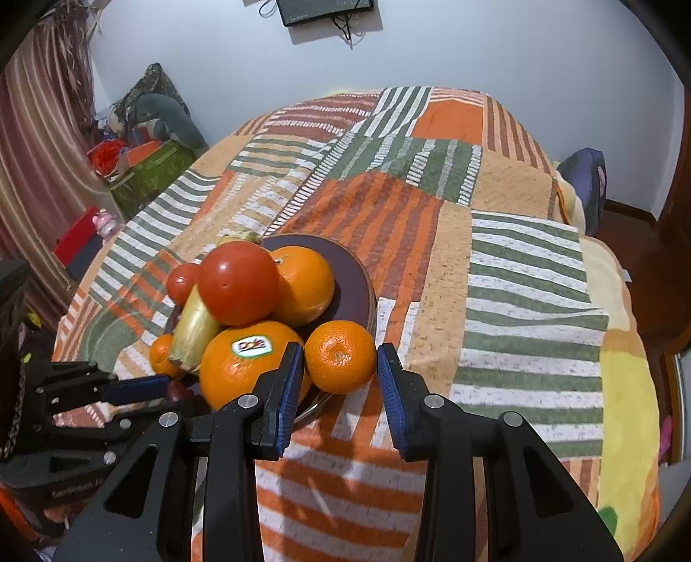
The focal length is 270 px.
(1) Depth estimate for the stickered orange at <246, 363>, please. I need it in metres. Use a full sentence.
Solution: Looking through the camera, the stickered orange at <246, 363> is about 0.121 m away.
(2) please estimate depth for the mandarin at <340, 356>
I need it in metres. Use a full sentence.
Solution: The image puts the mandarin at <340, 356> at a depth of 0.109 m.
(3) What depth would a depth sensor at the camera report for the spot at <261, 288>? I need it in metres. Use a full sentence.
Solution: The range from the camera to the spot at <261, 288> is 0.140 m.
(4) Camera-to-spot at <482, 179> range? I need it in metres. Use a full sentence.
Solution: The spot at <482, 179> has a depth from the camera of 0.292 m.
